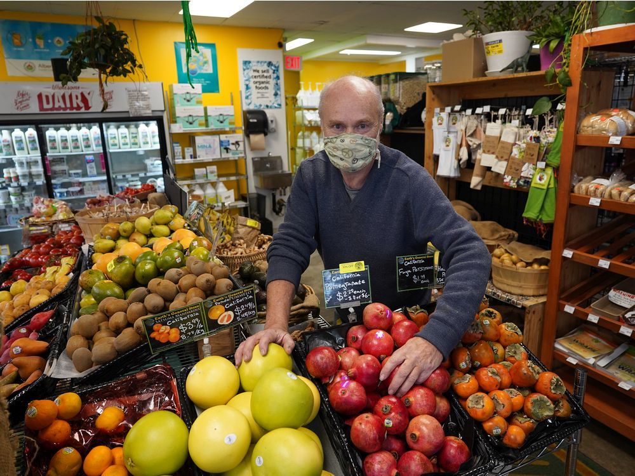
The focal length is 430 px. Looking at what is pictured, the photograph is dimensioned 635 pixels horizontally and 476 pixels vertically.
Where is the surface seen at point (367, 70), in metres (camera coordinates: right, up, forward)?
(1.54, 5.12, 13.11)

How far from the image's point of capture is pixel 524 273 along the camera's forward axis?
3.22 meters

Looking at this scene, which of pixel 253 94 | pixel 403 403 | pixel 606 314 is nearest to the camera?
pixel 403 403

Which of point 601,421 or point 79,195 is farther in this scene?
point 79,195

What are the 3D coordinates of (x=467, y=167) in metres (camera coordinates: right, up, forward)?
(1.47, 0.69, 4.20)

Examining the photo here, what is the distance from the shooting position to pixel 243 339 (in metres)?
1.78

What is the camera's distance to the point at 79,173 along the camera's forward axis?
5.85 m

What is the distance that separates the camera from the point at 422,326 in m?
1.36

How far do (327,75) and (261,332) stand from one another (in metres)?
12.3

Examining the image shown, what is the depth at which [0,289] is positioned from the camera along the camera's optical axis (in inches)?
118

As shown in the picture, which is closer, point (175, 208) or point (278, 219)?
point (175, 208)

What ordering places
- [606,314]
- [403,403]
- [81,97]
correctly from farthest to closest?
[81,97]
[606,314]
[403,403]

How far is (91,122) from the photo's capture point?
18.2 feet

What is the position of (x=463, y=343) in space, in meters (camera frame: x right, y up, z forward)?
(0.46, -0.33, 1.35)

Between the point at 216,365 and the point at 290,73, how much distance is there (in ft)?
25.4

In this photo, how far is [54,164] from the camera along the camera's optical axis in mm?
5707

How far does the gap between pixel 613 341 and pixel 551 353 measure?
0.40 m

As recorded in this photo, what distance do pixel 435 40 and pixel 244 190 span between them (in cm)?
559

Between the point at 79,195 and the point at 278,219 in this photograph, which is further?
the point at 278,219

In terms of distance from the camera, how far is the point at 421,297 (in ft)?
6.28

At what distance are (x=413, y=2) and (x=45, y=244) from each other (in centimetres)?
549

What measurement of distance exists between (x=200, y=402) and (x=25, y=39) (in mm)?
6448

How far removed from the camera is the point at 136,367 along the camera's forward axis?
1.54 metres
